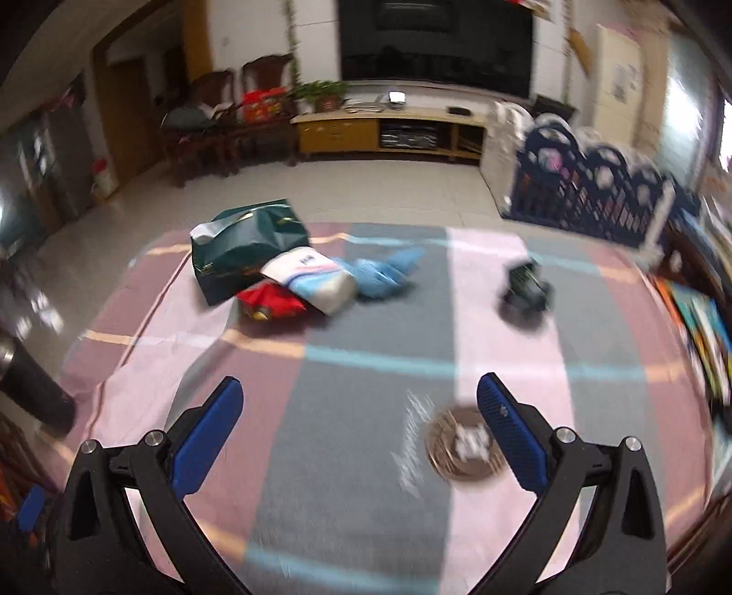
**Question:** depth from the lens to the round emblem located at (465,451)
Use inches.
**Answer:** 8.2 in

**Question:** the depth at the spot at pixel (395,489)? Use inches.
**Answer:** 7.4 in

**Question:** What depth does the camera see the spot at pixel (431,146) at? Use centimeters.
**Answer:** 193.2 cm

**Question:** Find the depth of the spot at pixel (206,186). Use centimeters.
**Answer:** 203.6 cm

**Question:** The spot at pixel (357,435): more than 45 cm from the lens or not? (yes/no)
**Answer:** no

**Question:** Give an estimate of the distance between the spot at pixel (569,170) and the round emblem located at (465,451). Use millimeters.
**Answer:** 1544 mm

